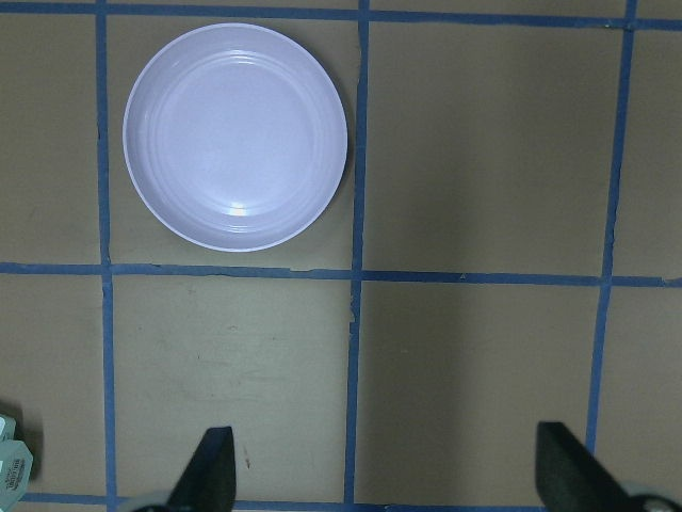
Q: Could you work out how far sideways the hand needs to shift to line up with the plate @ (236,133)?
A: Just about 116 mm to the left.
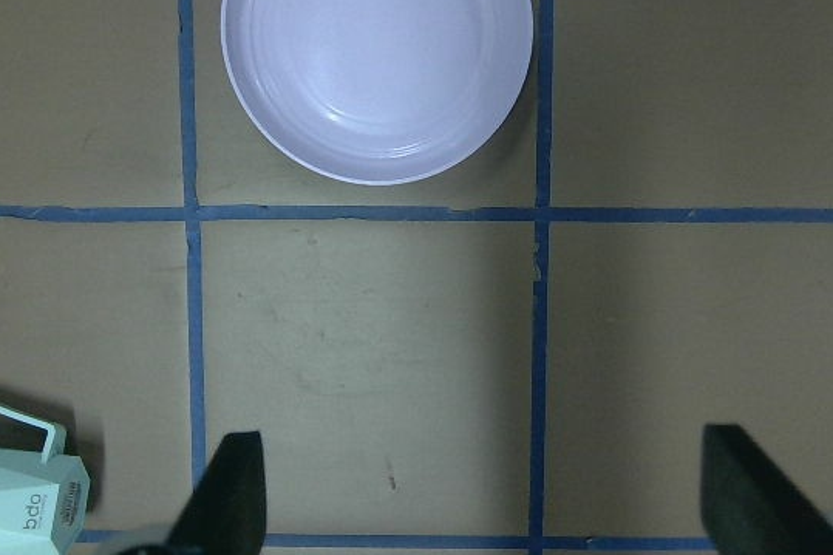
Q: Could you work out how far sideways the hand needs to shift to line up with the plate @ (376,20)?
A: Just about 46 mm to the left.
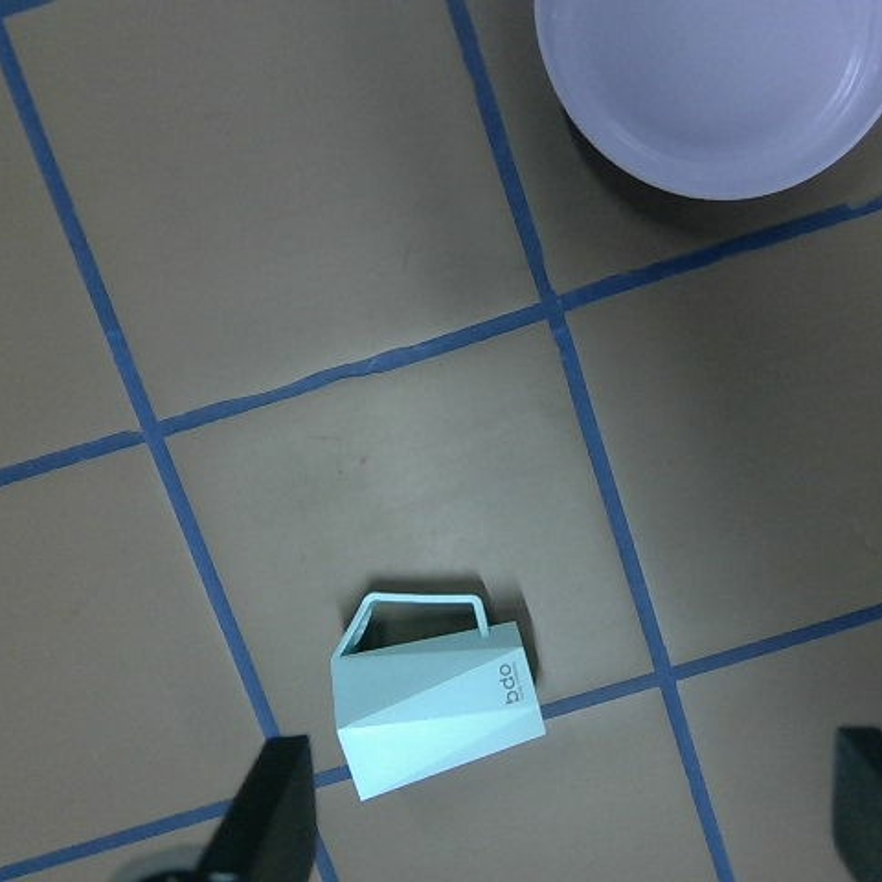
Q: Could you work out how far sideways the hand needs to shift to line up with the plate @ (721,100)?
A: Just about 105 mm to the right.
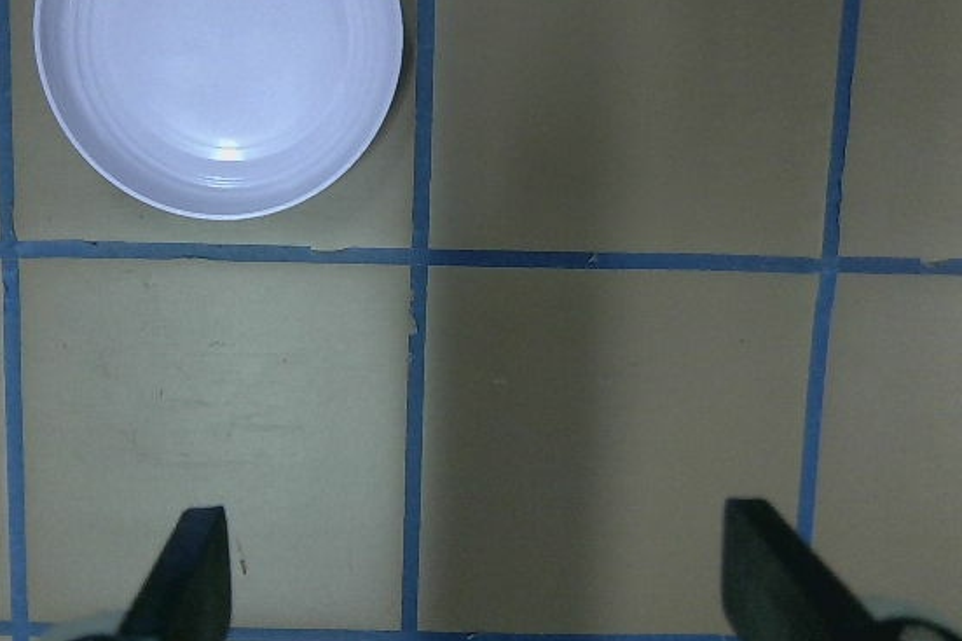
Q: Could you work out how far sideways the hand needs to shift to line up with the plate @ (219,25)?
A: Just about 123 mm to the left.
